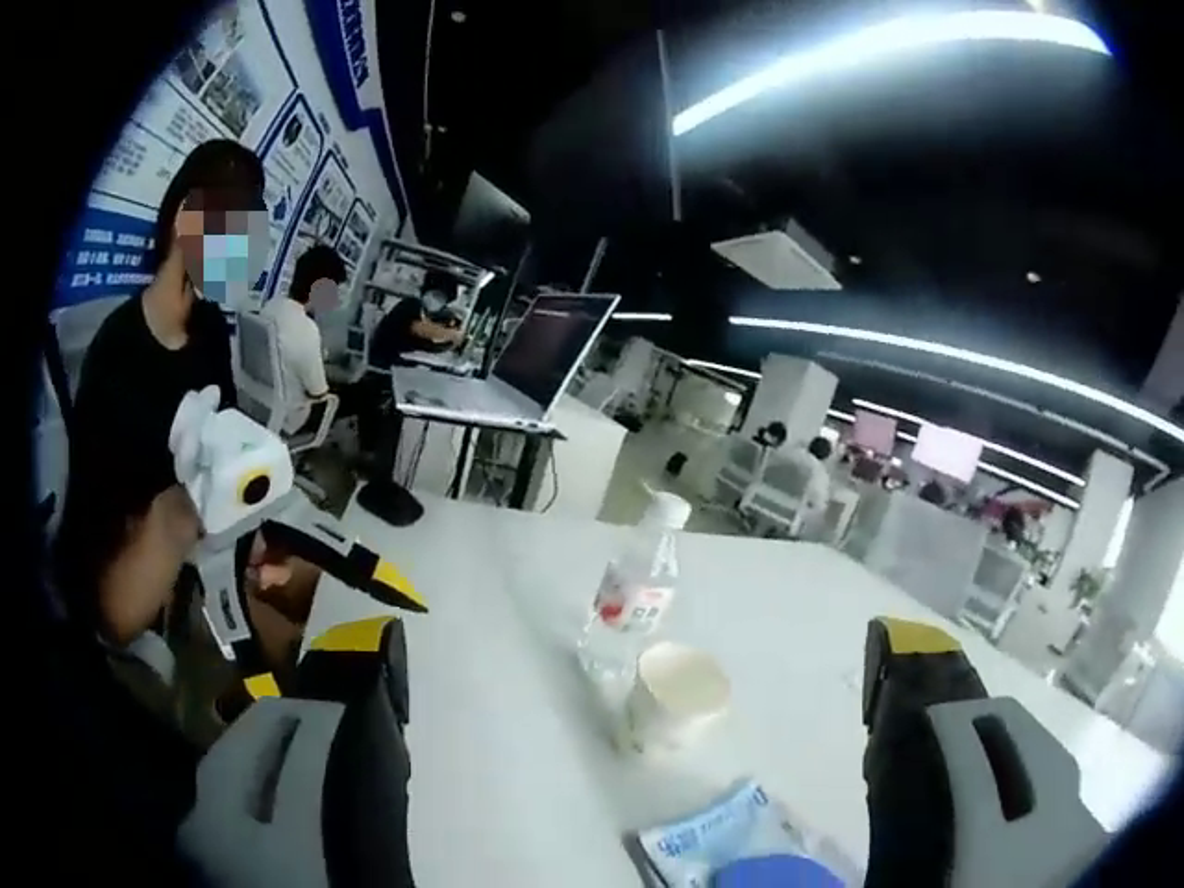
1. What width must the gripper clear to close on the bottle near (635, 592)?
5.6 centimetres.
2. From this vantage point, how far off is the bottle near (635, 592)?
28.6 centimetres.
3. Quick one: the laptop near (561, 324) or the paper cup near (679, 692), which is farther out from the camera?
The laptop.
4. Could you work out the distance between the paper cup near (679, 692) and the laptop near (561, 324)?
65.4 centimetres.
